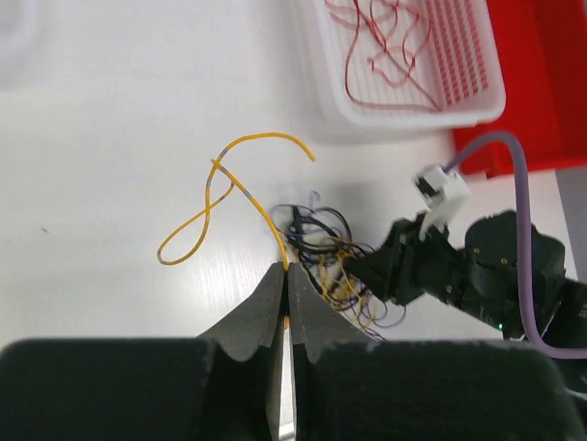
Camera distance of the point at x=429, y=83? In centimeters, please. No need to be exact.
60 cm.
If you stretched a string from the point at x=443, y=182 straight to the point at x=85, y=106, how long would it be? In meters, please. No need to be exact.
0.40 m.
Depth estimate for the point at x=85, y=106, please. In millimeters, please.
423 mm.
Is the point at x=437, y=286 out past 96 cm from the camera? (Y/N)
N.
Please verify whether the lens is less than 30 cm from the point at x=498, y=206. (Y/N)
N.
